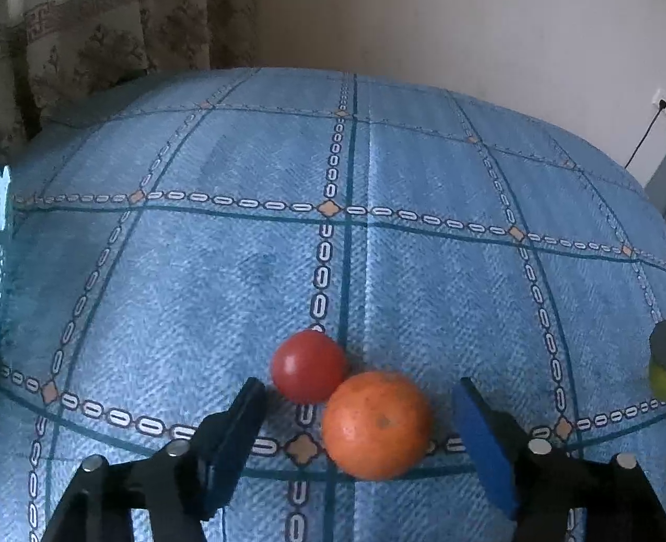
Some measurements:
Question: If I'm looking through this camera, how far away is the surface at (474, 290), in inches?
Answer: ~6.3in.

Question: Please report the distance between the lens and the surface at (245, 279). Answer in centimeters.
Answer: ~15.2cm.

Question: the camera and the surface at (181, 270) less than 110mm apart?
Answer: No.

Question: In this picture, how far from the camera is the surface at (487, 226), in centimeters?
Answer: ~19.3cm.

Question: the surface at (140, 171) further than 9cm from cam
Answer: Yes.

